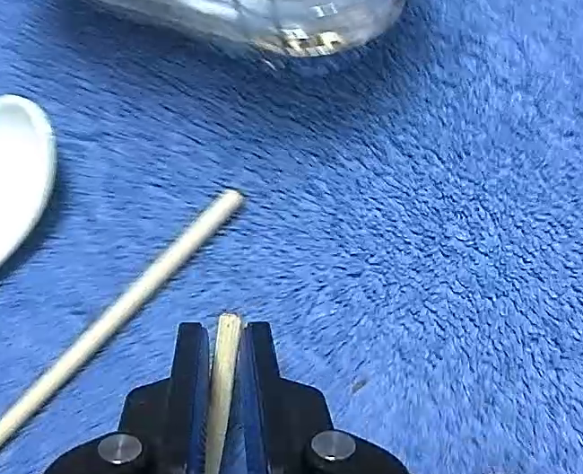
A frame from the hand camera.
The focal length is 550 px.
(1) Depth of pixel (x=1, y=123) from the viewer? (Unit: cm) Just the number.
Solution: 16.4
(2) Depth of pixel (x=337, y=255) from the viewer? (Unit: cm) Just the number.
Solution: 16.3
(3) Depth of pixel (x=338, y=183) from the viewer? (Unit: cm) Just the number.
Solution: 17.1
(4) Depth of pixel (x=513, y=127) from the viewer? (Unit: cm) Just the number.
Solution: 17.2
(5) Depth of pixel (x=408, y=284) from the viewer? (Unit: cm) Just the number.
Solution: 15.9
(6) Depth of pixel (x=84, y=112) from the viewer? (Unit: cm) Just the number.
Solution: 18.7
